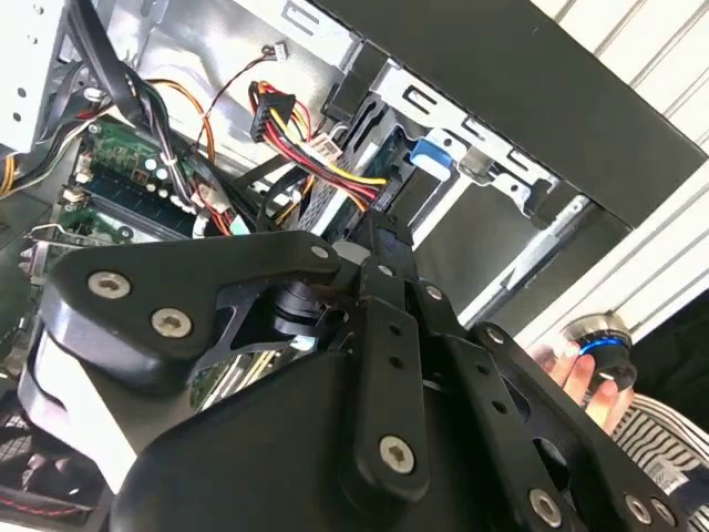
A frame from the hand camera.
farther from camera: the spot at <267, 428> or the spot at <669, 153>? Use a full sentence.
Between the spot at <267, 428> and the spot at <669, 153>, the object deeper in the scene is the spot at <669, 153>.
What is the distance between the camera and the spot at <680, 512>? Use a full sentence.
The distance from the camera to the spot at <680, 512> comes out to 82 mm.
depth of the spot at <394, 231>
Use a full sentence.
In camera coordinates, the spot at <394, 231> has a depth of 153 mm.
Of the spot at <524, 474> and the spot at <32, 193>, which is a longer way from the camera? Use a full sentence.
Between the spot at <524, 474> and the spot at <32, 193>, the greater distance from the camera belongs to the spot at <32, 193>.
From this vantage point, how far off is the spot at <707, 420>? Use a full sentence.
The spot at <707, 420> has a depth from the camera of 644 mm.
